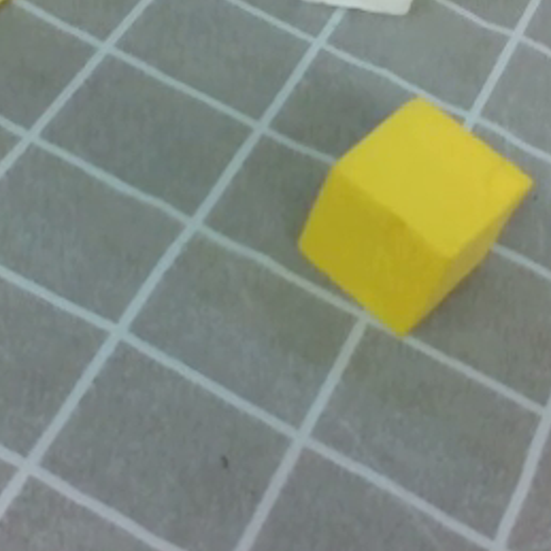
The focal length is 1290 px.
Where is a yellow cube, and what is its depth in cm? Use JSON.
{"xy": [422, 196], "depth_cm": 29.7}
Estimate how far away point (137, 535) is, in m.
0.274
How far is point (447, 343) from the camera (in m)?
0.317
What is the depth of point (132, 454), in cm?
28.5
